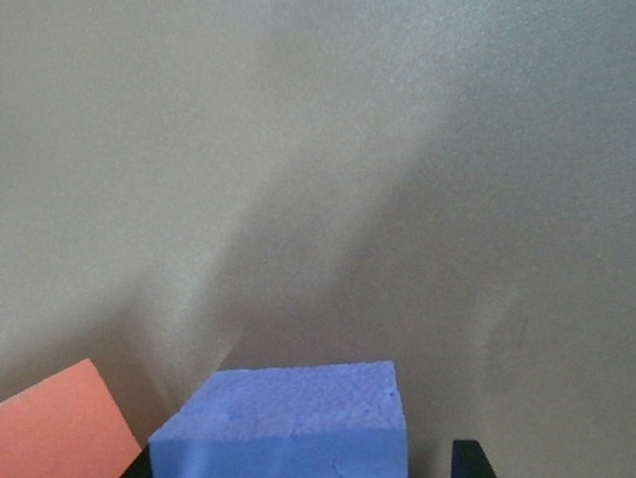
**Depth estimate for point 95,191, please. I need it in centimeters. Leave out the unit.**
18.4

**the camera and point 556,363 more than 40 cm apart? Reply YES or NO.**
NO

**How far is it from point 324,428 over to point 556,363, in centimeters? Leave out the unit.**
9.3

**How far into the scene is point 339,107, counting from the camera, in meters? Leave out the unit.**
0.175

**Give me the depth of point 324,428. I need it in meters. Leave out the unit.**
0.123

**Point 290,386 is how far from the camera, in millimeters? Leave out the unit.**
159

